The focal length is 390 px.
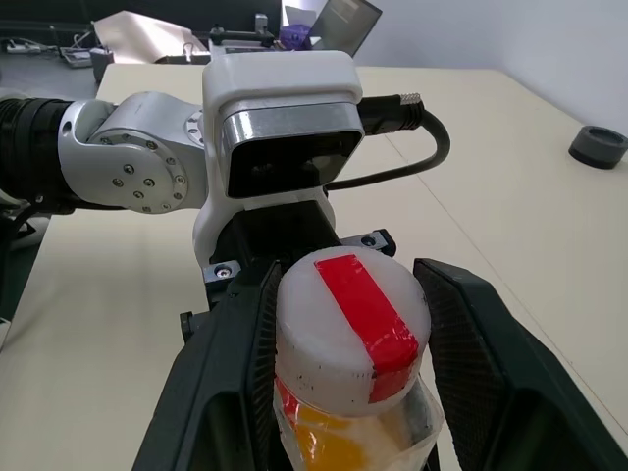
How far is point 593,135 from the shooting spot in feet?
1.77

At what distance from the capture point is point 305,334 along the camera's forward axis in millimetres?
85

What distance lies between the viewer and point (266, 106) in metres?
0.11

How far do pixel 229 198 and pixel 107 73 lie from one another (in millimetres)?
577

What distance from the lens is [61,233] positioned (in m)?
0.34

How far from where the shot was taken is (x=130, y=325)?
0.913 ft

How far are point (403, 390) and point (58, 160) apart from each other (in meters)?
0.21

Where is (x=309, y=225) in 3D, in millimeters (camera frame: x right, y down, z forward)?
(-1, -4, 155)

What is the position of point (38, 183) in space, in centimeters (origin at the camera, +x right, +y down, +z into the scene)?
(-15.5, -3.0, 21.6)

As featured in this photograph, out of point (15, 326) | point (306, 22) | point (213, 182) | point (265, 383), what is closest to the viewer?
point (265, 383)

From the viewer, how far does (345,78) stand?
11.2 centimetres

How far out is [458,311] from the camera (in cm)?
7.8

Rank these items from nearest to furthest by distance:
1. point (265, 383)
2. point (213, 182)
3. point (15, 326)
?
point (265, 383)
point (213, 182)
point (15, 326)

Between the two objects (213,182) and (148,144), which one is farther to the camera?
(148,144)

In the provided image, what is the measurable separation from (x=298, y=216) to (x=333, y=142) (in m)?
0.05

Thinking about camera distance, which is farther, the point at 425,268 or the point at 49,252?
the point at 49,252

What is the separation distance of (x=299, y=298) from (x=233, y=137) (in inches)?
1.84

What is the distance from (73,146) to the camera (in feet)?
0.65

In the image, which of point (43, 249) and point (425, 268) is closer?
point (425, 268)

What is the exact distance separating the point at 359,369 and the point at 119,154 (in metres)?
0.17

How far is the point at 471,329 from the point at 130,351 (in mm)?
255

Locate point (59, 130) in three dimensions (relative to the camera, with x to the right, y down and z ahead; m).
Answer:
(-0.132, -0.056, 0.199)

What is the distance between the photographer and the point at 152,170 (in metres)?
0.20
